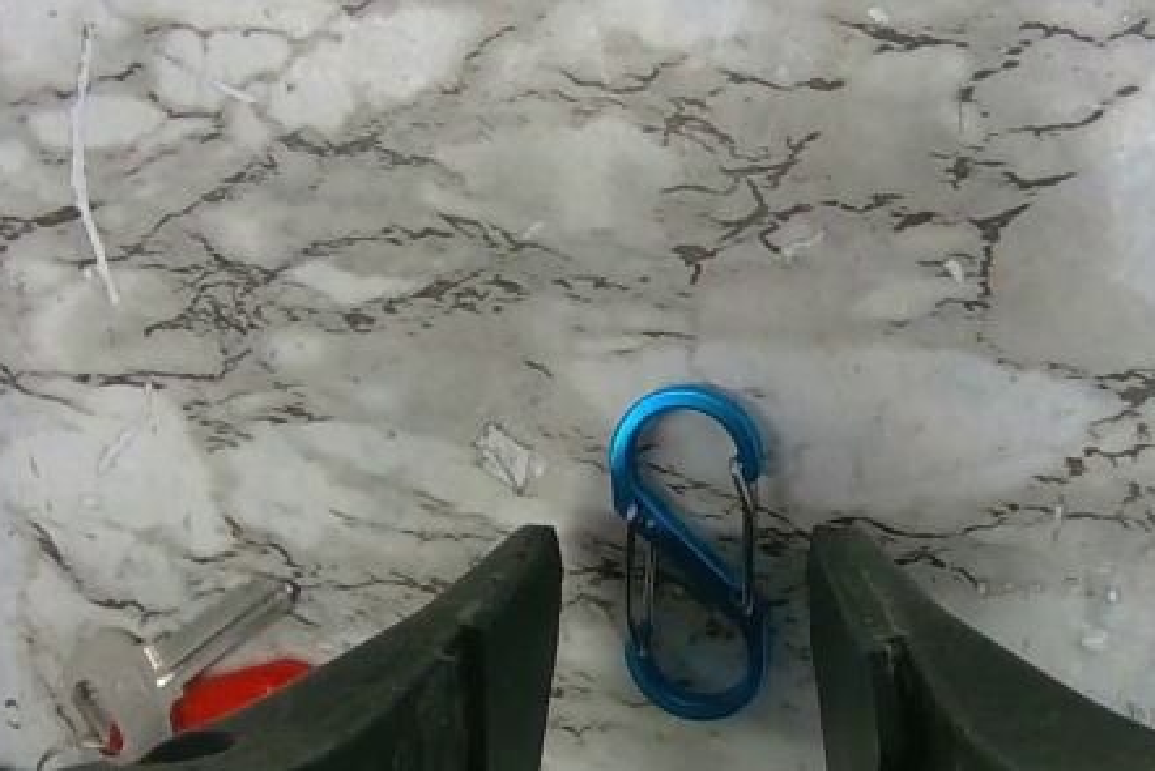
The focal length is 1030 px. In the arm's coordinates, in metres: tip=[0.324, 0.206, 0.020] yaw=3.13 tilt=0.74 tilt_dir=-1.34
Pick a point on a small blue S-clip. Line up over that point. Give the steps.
Small blue S-clip: pixel (688, 552)
Spot straight below the gripper: (694, 534)
Error right in the image ≈ -0.001 m
Error up in the image ≈ -0.003 m
Image right, in the arm's axes = (cos(yaw), sin(yaw)) = (cos(3.13), sin(3.13)) = (-1.000, 0.012)
Image up, in the arm's axes = (-sin(yaw), cos(yaw)) = (-0.012, -1.000)
Move = error right × image right + error up × image up = -0.001 × (-1.000, 0.012) + (-0.003) × (-0.012, -1.000) = (0.001, 0.003) m
New position = tip + move = (0.324, 0.206) + (0.001, 0.003) = (0.325, 0.209) m
Length of the move = √(0.001² + 0.003²) = 0.003 m
Lined up before moving (within 0.02 m)? 0.003 < 0.02, so yes
